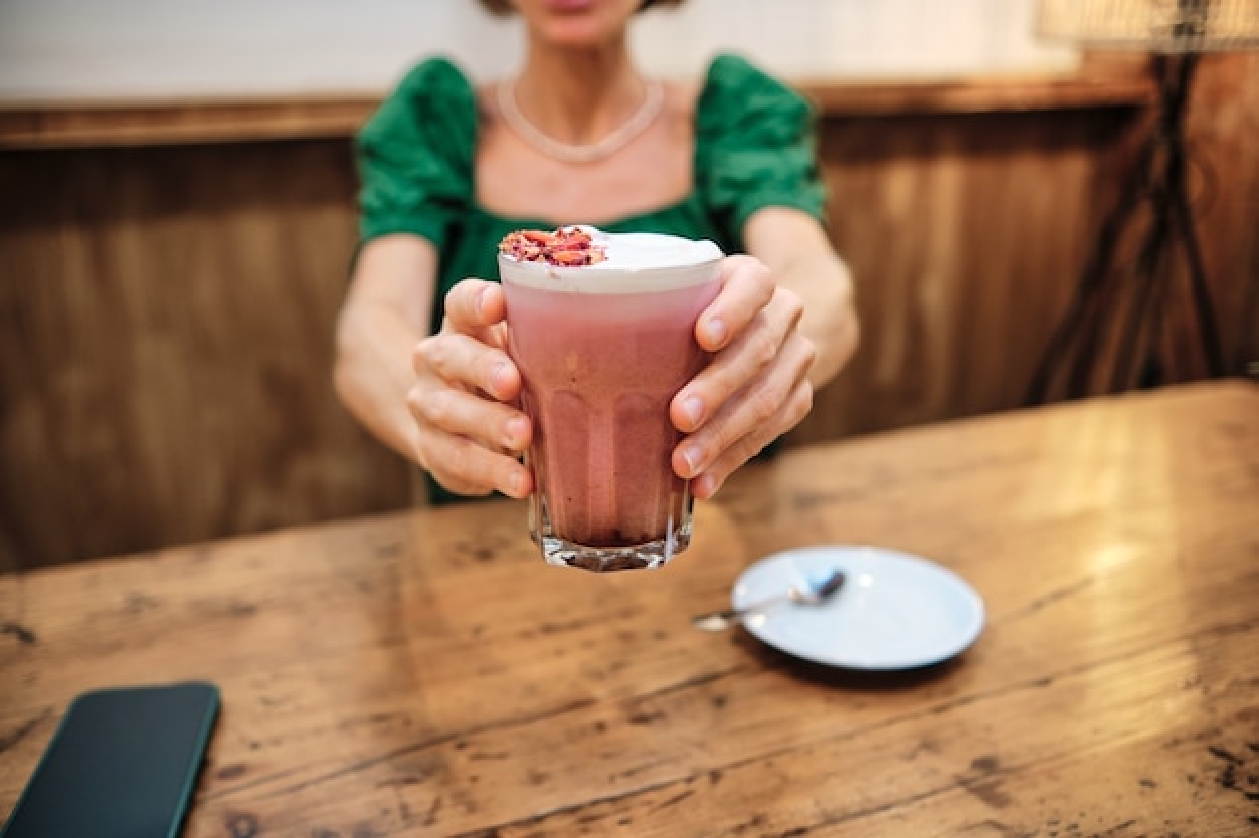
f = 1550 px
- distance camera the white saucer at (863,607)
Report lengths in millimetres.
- Roughly 923 millimetres.
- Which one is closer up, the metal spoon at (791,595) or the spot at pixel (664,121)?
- The metal spoon at (791,595).
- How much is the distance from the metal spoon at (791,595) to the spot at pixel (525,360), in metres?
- Roughly 0.254 metres.
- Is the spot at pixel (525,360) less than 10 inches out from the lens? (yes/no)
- No.
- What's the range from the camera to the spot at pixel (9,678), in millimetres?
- Roughly 880 millimetres.
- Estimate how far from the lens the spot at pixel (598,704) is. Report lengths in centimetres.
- Roughly 85.4 centimetres.
